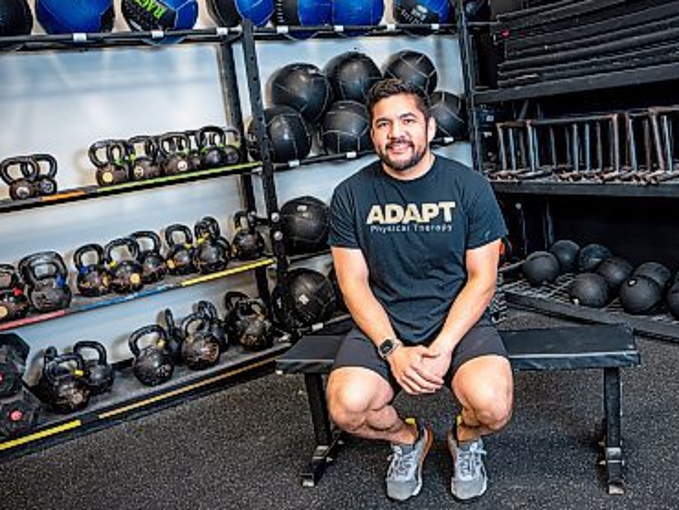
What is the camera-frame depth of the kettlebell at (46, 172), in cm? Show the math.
Edges: (43, 153), (48, 195)
Real size across the line of sight ≈ 17.2 cm
Apparent size = √((48 - 43)² + (195 - 153)²) = 42 px
Focal length ≈ 660 px
Distance from the camera = focal length × real size / apparent size = 660 × 17.2 / 42 = 270.3 cm
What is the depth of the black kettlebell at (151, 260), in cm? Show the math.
Edges: (143, 230), (158, 281)
Real size across the line of sight ≈ 23.9 cm
Apparent size = √((158 - 143)² + (281 - 230)²) = 53 px
Distance from the camera = focal length × real size / apparent size = 660 × 23.9 / 53 = 297.6 cm
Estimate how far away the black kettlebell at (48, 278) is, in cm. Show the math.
Edges: (39, 252), (56, 311)
Real size across the line of sight ≈ 25.3 cm
Apparent size = √((56 - 39)² + (311 - 252)²) = 61 px
Distance from the camera = focal length × real size / apparent size = 660 × 25.3 / 61 = 273.7 cm
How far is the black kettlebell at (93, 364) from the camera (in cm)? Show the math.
Edges: (84, 340), (107, 392)
Real size across the line of sight ≈ 24.2 cm
Apparent size = √((107 - 84)² + (392 - 340)²) = 57 px
Distance from the camera = focal length × real size / apparent size = 660 × 24.2 / 57 = 280.2 cm
